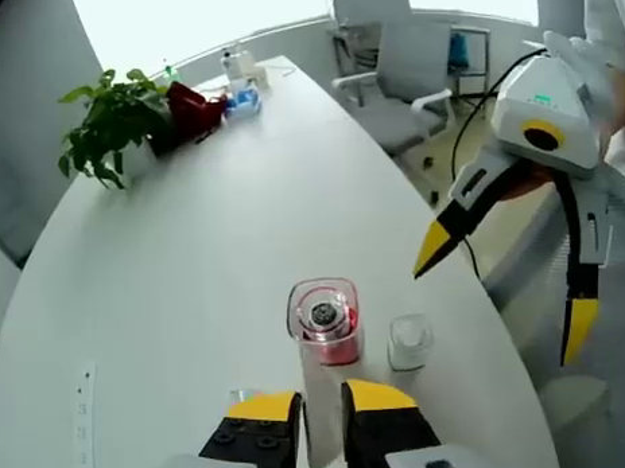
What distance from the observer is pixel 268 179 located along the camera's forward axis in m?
0.538

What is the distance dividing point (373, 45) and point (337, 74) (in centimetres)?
45.9

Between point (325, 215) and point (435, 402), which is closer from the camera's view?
point (435, 402)

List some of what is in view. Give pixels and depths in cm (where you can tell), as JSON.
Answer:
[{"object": "tall white tube", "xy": [321, 381]}, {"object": "potted plant", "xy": [115, 127], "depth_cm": 55.8}, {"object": "pump bottle", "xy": [231, 66], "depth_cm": 117.7}]

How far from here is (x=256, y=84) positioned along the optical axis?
1.008 m

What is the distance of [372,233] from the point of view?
1.294ft

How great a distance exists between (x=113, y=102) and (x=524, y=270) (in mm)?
898

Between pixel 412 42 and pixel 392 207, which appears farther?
pixel 412 42

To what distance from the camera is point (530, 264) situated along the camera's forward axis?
0.806 feet

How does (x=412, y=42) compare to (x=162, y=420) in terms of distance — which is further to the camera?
(x=412, y=42)

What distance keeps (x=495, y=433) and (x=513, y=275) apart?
17.6 cm

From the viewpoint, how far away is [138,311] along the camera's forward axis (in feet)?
1.252

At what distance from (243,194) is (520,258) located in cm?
46.1

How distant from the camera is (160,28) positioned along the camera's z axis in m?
1.459

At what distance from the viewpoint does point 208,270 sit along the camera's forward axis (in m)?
0.409

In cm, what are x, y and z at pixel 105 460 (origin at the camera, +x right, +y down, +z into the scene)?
(-28.1, 30.3, 21.1)

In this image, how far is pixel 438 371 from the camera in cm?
25.0

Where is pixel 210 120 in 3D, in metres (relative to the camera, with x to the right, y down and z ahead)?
(-0.310, -0.358, 0.795)
